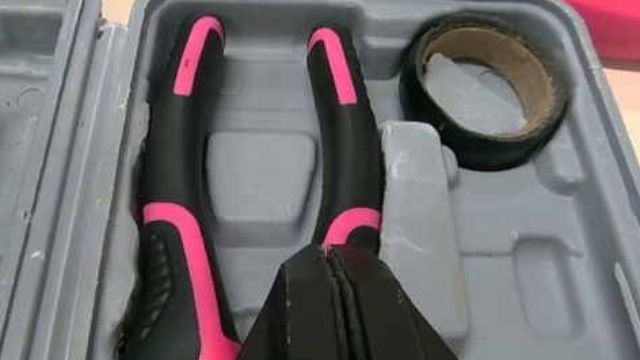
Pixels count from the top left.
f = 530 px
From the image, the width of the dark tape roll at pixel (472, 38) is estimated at 4.0 centimeters.
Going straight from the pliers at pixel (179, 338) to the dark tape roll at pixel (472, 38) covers 10.6 centimeters.
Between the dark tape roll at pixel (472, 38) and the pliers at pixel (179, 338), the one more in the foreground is the pliers.
